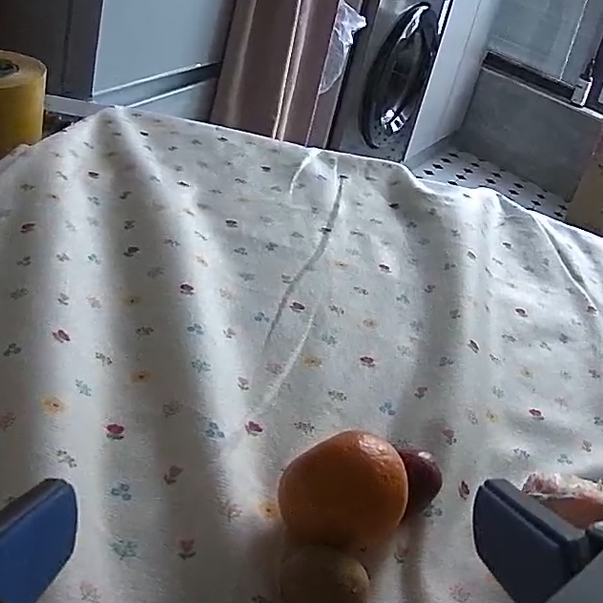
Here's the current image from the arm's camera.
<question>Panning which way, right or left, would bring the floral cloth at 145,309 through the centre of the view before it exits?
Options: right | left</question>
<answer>left</answer>
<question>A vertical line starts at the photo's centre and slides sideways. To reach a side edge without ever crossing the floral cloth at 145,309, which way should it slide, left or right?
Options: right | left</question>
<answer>right</answer>
